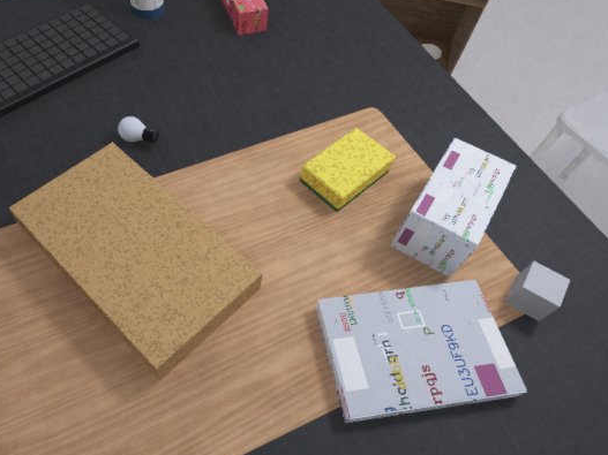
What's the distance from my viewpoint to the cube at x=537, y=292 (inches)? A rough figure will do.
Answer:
21 inches
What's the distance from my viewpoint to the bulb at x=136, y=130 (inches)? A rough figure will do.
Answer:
23 inches
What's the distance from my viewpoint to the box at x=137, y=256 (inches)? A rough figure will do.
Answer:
19 inches
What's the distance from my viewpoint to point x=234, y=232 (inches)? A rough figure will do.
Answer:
22 inches
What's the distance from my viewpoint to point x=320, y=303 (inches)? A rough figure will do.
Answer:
20 inches
